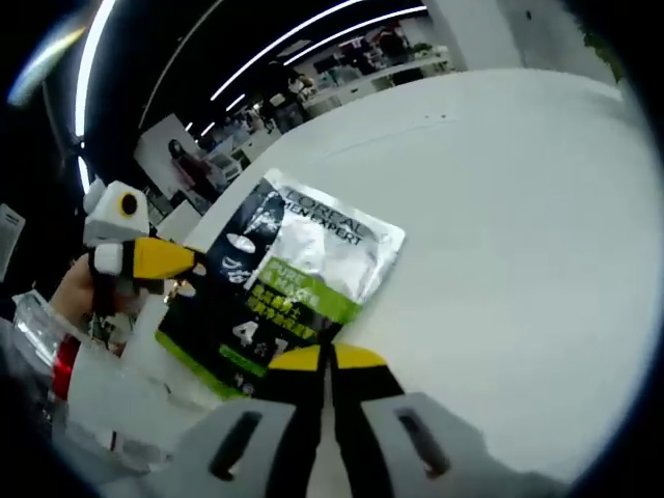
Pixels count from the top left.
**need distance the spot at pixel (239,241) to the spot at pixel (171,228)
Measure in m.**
Approximately 1.970m.

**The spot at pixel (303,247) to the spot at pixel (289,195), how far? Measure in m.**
Approximately 0.043m.

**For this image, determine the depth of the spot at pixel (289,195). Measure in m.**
Approximately 0.156m.

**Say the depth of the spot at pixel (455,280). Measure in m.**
Approximately 0.116m.

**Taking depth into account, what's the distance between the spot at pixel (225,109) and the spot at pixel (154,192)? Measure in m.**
Approximately 2.337m.

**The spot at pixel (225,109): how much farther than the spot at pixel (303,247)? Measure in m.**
Approximately 3.542m.

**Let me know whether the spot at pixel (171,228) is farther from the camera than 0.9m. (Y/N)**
Y.

